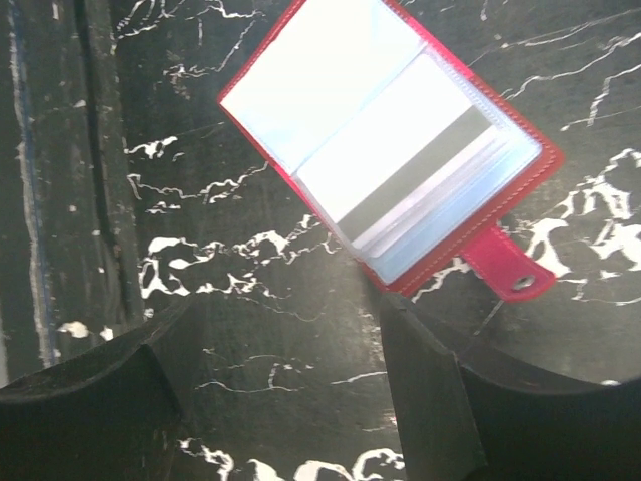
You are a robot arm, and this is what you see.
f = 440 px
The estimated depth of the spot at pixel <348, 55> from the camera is 22cm.
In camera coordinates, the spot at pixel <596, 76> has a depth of 20cm.
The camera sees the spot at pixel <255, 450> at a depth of 26cm.
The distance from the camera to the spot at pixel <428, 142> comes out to 21cm.
